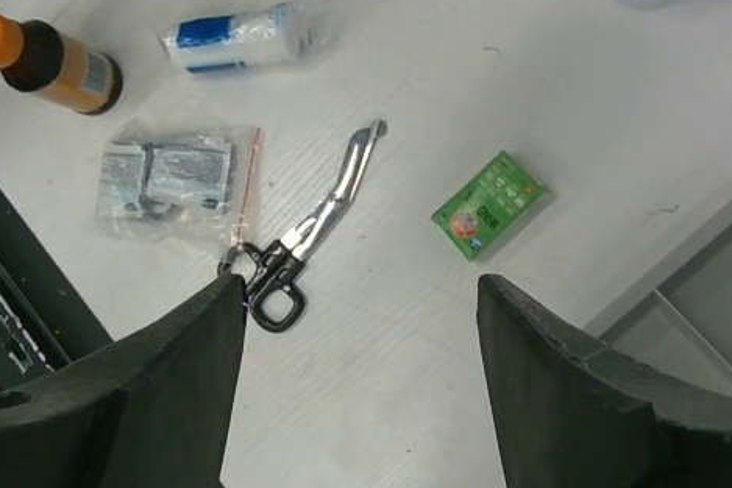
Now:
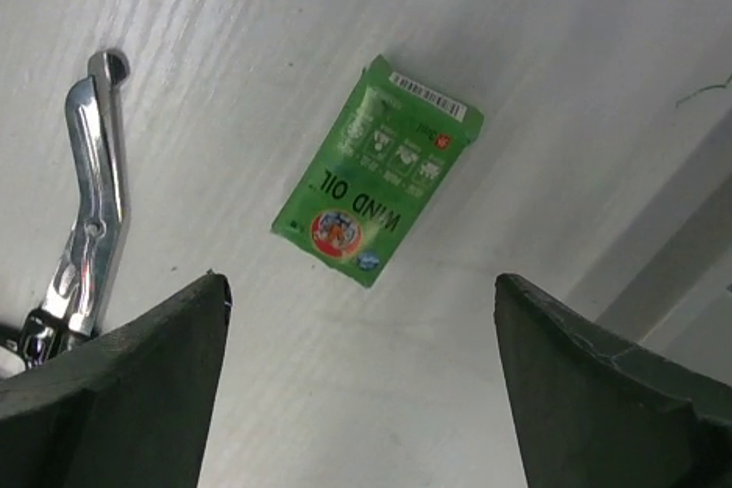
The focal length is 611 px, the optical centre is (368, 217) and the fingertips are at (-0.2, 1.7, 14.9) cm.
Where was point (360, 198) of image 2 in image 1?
[482, 208]
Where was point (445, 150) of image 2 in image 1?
[529, 194]
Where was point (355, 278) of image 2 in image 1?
[464, 253]
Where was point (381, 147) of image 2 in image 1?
[499, 185]
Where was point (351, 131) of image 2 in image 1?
[487, 175]
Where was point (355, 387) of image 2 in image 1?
[437, 339]
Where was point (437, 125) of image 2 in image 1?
[528, 181]
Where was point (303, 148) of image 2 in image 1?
[456, 189]
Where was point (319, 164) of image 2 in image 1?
[466, 188]
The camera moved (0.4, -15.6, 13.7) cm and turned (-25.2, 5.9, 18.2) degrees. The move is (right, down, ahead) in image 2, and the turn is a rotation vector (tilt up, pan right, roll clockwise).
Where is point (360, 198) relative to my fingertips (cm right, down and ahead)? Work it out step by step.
Same point in image 1: (482, 208)
Lens distortion: small
Without the rotation = (482, 208) rotated by (25.2, -5.9, -18.2) degrees = (372, -106)
Shift in y = -106 - 198 = -304 px
Pixels from centre = -106 - 217 = -323 px
Depth = (focal length * move down - pixels from centre * move ahead) / shift = (611 * (-15.6) - (-323) * 13.7) / (-304) = (-9531.6 - (-4425.1)) / (-304) = -5106.5 / (-304) = 16.8 cm
Right of the camera = (x - centre x) * depth / focal length = (360 - 368) * 16.8 / 611 = -0.2 cm
Down from the camera = (y - centre y) * depth / focal length = (198 - 217) * 16.8 / 611 = -0.5 cm
From the fingertips = (right, down, depth) - fingertips = (-0.2, -0.5, 16.8) - (-0.2, 1.7, 14.9) = (0.0, -2.2, 1.9) cm
Is that point where the fingertips would close? no
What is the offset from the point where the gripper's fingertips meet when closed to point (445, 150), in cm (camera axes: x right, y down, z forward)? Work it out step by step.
Same point in image 1: (529, 194)
Lens distortion: small
Without the rotation = (529, 194) rotated by (25.2, -5.9, -18.2) degrees = (418, -139)
Shift in y = -139 - 150 = -289 px
Pixels from centre = -139 - 217 = -356 px
Depth = (focal length * move down - pixels from centre * move ahead) / shift = (611 * (-15.6) - (-356) * 13.7) / (-289) = (-9531.6 - (-4877.2)) / (-289) = -4654.4 / (-289) = 16.1 cm
Right of the camera = (x - centre x) * depth / focal length = (445 - 368) * 16.1 / 611 = 2.0 cm
Down from the camera = (y - centre y) * depth / focal length = (150 - 217) * 16.1 / 611 = -1.8 cm
From the fingertips = (right, down, depth) - fingertips = (2.0, -1.8, 16.1) - (-0.2, 1.7, 14.9) = (2.2, -3.5, 1.2) cm
Is that point where the fingertips would close? no
